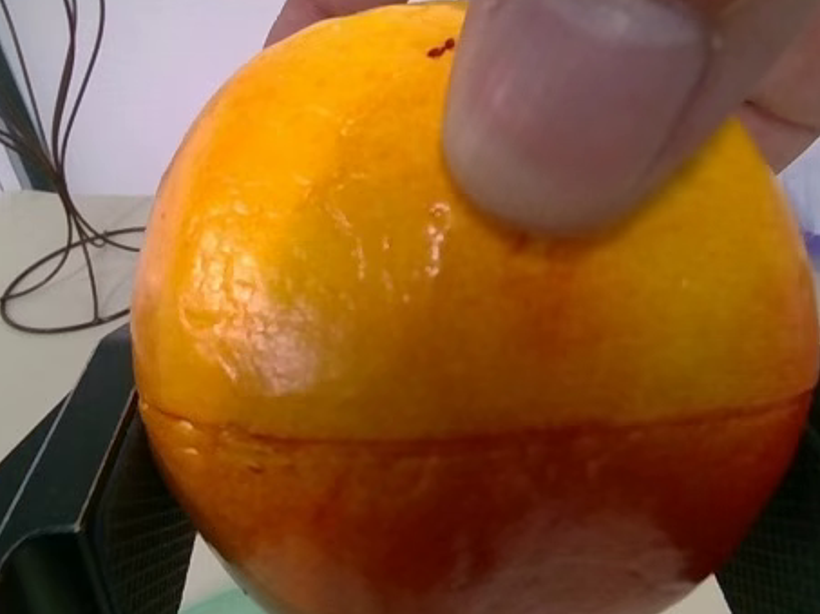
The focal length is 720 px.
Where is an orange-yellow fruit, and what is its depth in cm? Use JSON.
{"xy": [469, 335], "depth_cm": 5.4}
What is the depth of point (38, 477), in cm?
6.0
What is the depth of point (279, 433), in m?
0.055
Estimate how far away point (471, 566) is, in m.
0.058
